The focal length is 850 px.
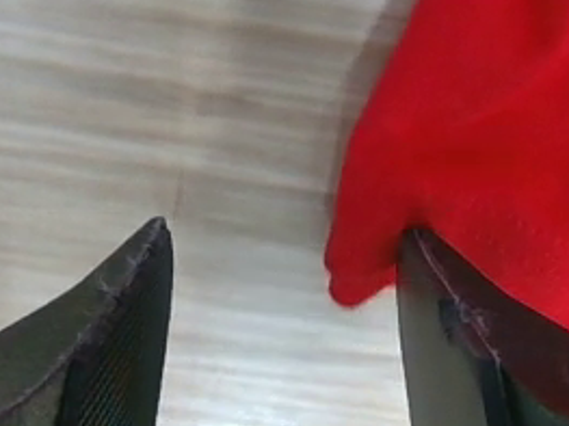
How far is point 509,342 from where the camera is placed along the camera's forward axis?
0.10m

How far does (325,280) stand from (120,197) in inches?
1.63

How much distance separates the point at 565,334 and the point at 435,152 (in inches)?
1.96

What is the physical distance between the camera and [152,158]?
0.497ft

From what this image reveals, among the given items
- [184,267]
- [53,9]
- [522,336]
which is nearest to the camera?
[522,336]

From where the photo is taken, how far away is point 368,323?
168 mm

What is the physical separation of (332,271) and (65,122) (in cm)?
5.5

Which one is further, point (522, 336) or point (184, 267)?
point (184, 267)

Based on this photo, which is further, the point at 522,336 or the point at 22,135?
the point at 22,135

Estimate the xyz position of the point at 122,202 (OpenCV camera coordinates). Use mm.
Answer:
(-29, -2, 156)

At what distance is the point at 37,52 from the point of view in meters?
0.14

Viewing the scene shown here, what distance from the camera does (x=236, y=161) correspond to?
0.498 feet

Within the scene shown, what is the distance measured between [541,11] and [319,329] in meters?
0.07

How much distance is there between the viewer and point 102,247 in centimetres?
16.0

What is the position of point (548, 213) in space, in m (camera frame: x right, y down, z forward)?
(0.045, 0.000, 0.143)

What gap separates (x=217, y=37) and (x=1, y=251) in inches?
2.31

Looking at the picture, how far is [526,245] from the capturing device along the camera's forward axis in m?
0.15

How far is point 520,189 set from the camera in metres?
0.14

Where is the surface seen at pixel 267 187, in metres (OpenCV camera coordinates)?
(-0.003, -0.005, 0.154)

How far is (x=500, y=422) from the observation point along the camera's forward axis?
0.08 m

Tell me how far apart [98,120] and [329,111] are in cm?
4.0

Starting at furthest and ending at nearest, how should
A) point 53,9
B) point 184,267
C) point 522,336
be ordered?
point 184,267 > point 53,9 > point 522,336
